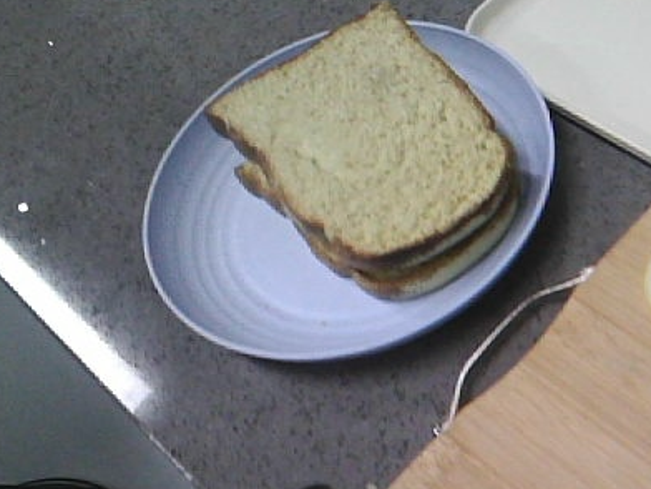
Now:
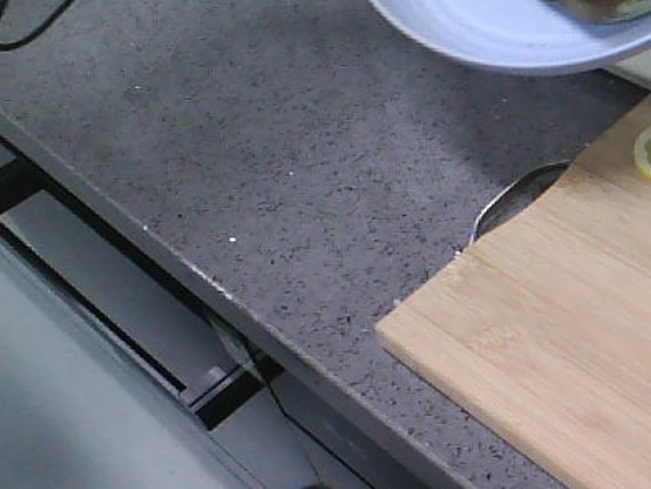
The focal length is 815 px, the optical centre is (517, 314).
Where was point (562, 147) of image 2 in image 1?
[565, 257]
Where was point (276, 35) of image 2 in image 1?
hidden
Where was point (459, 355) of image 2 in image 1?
out of view
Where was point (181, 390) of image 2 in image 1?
hidden
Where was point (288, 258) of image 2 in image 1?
[255, 424]
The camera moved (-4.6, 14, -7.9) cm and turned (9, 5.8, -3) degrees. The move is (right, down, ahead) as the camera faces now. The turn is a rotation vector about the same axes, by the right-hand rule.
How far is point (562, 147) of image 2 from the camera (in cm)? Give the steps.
In image 1: (565, 257)
Lens distortion: small
Corrected for the turn = (565, 257) rotated by (-9, -5.8, 3) degrees = (482, 386)
Shift in y = 386 - 147 = 239 px
Pixels from centre = 386 - 314 = 72 px
Depth = (focal length · move down - pixels from centre · move ahead) / shift = (815 · 14 - 72 · (-7.9)) / 239 = (11410 - (-568.8)) / 239 = 11978.8 / 239 = 50.1 cm
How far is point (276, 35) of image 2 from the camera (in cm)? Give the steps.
In image 1: hidden, so can't triangulate
Estimated depth ≈ 60.4 cm
